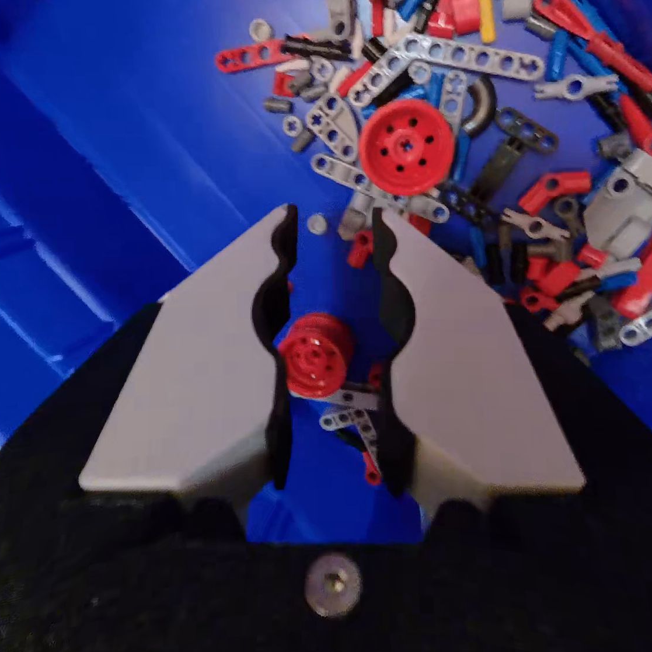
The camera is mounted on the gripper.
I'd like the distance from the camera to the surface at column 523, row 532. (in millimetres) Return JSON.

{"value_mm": 62}

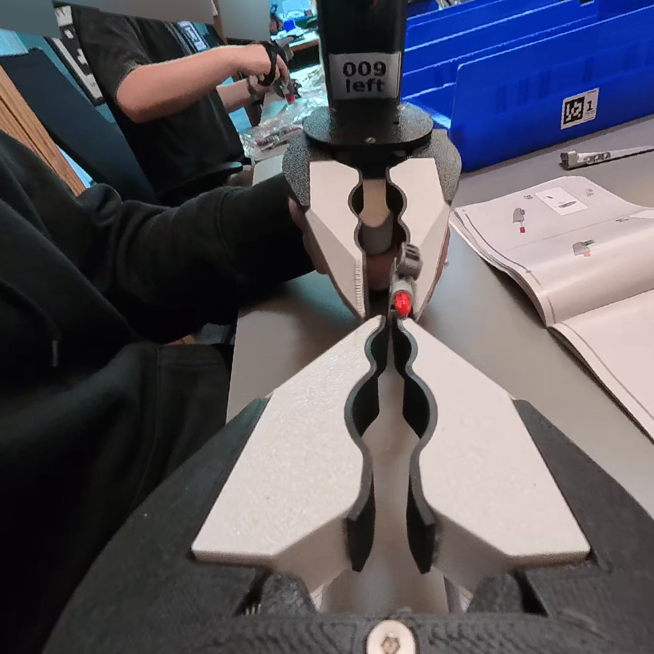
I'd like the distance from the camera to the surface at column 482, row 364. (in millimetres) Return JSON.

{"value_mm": 231}

